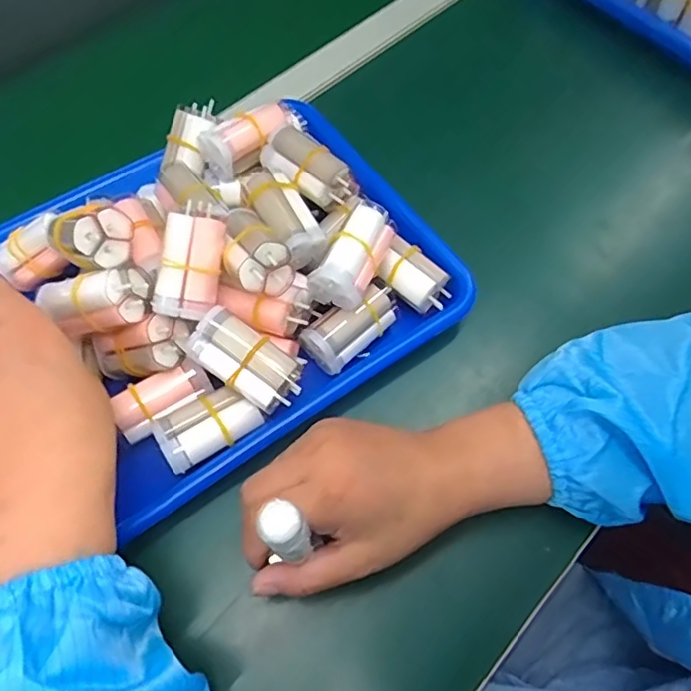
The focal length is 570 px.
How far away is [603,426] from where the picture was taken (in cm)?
32.3

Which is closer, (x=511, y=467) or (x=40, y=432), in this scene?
(x=40, y=432)

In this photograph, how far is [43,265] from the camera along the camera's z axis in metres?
0.392

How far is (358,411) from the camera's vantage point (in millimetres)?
403

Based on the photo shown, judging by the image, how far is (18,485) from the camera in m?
0.264

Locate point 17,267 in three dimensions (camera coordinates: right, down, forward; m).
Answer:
(-0.227, -0.054, 0.399)

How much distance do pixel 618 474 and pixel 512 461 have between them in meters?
0.059

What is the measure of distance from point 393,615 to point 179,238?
10.68 inches

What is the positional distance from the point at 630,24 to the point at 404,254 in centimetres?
40.4

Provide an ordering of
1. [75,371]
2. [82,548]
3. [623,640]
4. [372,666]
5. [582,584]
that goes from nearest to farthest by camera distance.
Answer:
[82,548] → [75,371] → [372,666] → [623,640] → [582,584]

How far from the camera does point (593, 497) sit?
32.5cm

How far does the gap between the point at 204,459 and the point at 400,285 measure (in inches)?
6.74

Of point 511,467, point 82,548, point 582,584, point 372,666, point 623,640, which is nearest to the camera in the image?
point 82,548

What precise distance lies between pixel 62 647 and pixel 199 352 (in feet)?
0.517

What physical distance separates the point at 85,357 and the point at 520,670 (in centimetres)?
39.5

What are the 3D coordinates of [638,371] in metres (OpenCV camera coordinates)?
(0.176, 0.015, 0.344)

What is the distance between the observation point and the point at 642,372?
34.2cm

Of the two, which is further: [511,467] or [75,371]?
[511,467]

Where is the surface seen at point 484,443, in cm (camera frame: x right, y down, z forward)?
(8.1, 5.6, 33.5)

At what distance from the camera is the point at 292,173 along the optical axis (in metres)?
0.406

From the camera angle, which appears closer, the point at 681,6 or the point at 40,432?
the point at 40,432

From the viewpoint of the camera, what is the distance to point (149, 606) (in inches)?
11.02

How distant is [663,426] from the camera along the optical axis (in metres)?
0.317
